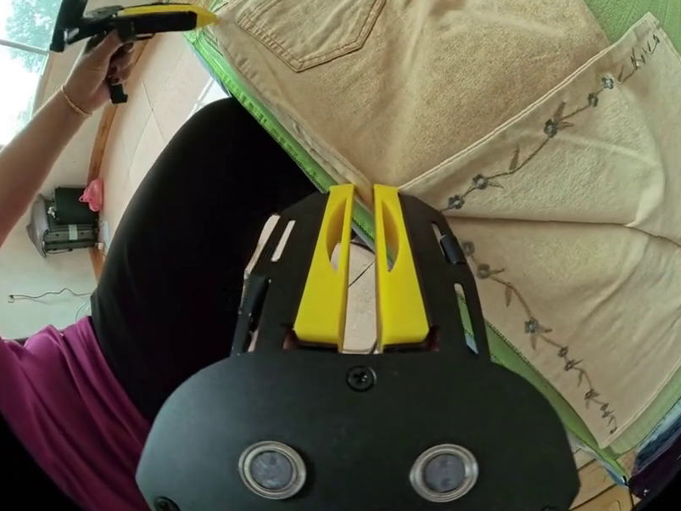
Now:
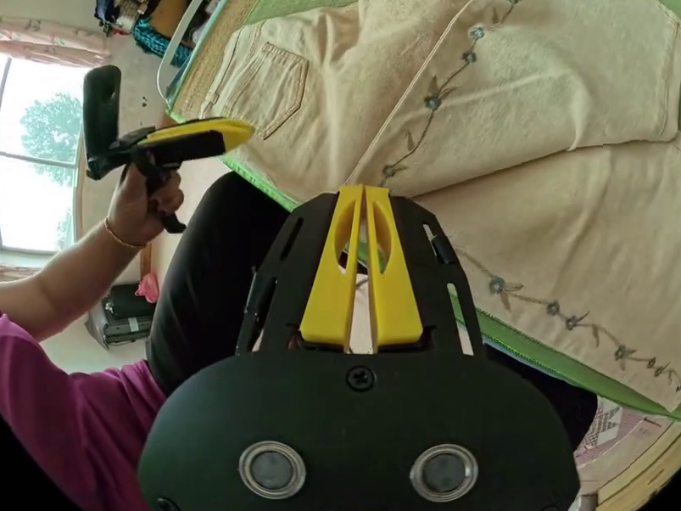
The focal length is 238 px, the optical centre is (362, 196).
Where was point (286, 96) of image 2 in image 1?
[344, 27]
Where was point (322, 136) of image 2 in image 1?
[388, 98]
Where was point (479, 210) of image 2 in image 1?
[546, 255]
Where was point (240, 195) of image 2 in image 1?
[241, 134]
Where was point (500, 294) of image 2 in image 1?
[532, 334]
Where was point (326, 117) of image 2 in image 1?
[397, 76]
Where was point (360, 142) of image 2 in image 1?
[444, 130]
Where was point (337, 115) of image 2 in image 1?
[419, 83]
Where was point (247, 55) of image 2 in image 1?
out of view
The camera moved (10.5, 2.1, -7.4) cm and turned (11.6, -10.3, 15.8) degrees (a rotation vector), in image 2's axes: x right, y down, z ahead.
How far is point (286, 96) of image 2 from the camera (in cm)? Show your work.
Match in image 1: (344, 27)
Lens distortion: too large to triangulate
Depth by eye ≈ 36.3 cm
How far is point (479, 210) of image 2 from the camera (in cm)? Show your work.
Match in image 1: (546, 255)
Lens distortion: too large to triangulate
Depth by eye ≈ 21.2 cm
